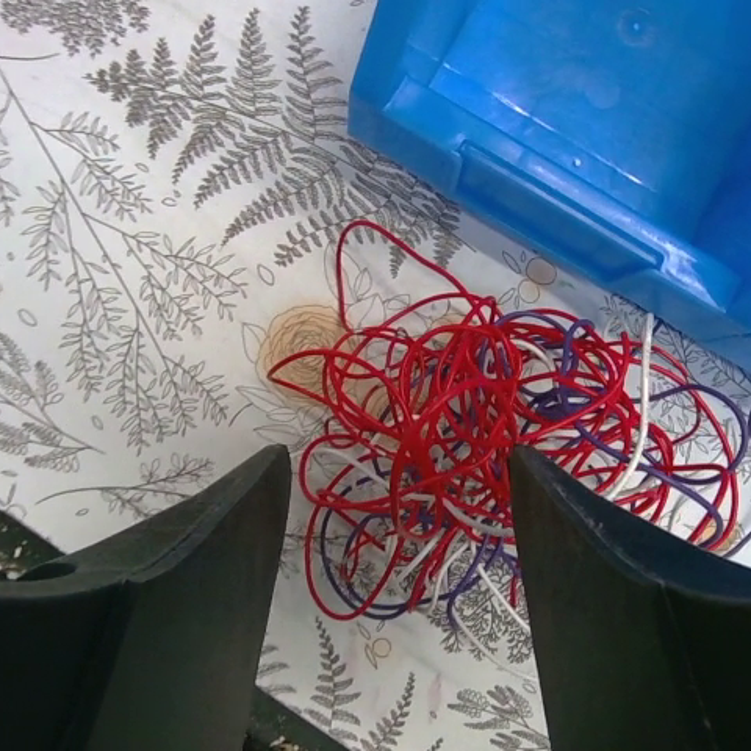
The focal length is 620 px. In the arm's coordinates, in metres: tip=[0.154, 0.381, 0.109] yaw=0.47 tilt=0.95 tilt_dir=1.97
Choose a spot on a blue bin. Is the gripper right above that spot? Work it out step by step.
Blue bin: pixel (697, 152)
Going straight down, the gripper lands at: (382, 451)
Error right in the image ≈ 0.133 m
Error up in the image ≈ 0.124 m
Image right, in the arm's axes = (cos(yaw), sin(yaw)) = (cos(0.47), sin(0.47)) = (0.892, 0.453)
Image up, in the arm's axes = (-sin(yaw), cos(yaw)) = (-0.453, 0.892)
Move = error right × image right + error up × image up = 0.133 × (0.892, 0.453) + 0.124 × (-0.453, 0.892) = (0.062, 0.171) m
New position = tip + move = (0.154, 0.381) + (0.062, 0.171) = (0.216, 0.552) m
Length of the move = √(0.062² + 0.171²) = 0.182 m
Lined up (within 0.02 m)? 0.182 ≥ 0.02, so no
